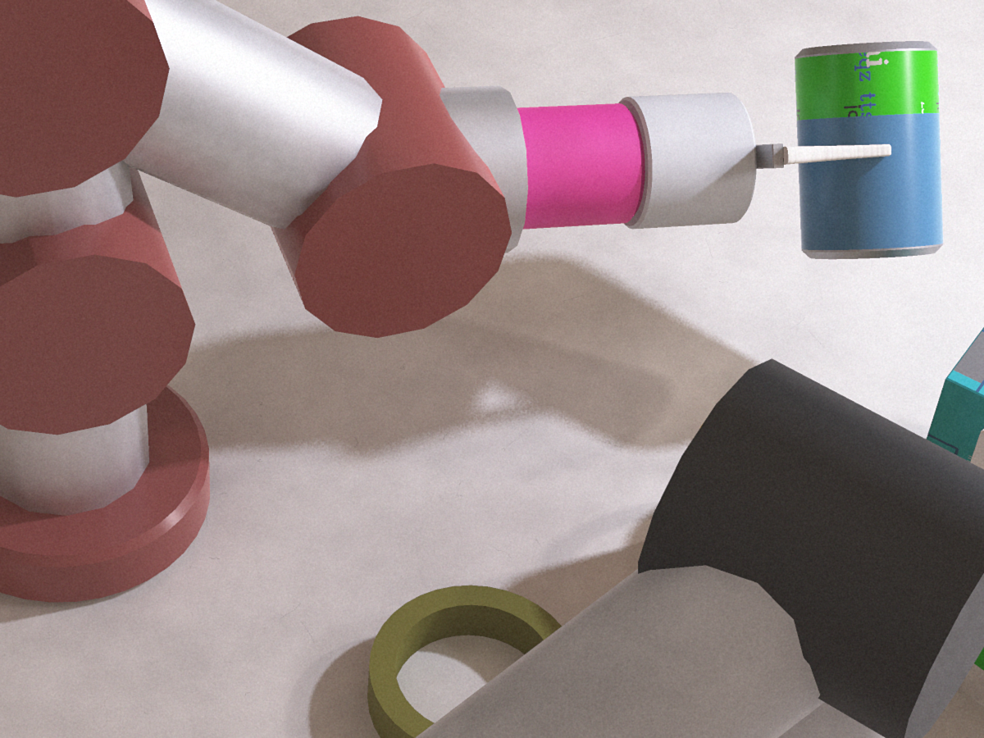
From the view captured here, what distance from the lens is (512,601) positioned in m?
1.060

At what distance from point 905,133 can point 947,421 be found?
0.489 ft

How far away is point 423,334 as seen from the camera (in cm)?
122.1

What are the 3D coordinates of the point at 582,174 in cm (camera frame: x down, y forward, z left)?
(-9.6, 106.7, -4.5)

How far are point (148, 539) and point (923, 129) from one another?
1.458 ft

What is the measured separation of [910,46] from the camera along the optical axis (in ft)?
3.623

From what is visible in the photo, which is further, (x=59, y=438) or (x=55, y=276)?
(x=59, y=438)

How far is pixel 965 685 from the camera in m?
1.067

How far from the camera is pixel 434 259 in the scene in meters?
1.040

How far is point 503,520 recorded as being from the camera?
44.41 inches

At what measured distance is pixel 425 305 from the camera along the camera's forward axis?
1060 millimetres

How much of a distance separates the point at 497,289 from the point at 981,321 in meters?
0.283

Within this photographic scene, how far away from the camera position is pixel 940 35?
1.463m

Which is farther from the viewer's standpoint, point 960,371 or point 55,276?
point 960,371

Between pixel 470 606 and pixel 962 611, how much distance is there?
1.725 ft

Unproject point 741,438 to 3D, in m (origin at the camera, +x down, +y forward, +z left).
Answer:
(0.019, 0.578, -0.067)

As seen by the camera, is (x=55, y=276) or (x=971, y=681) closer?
(x=55, y=276)

